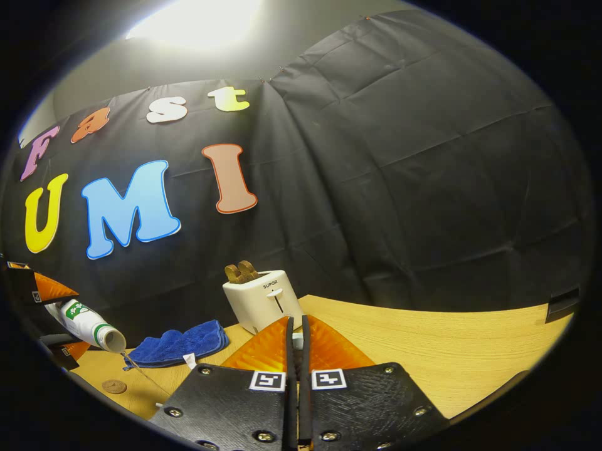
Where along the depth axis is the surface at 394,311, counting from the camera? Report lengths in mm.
256 mm

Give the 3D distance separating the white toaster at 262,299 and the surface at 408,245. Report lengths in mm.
315 mm

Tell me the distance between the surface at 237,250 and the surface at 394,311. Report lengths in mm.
391 mm

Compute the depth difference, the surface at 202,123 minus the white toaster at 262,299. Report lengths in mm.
260 mm

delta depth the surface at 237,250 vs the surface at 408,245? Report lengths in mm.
107 mm

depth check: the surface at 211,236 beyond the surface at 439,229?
yes

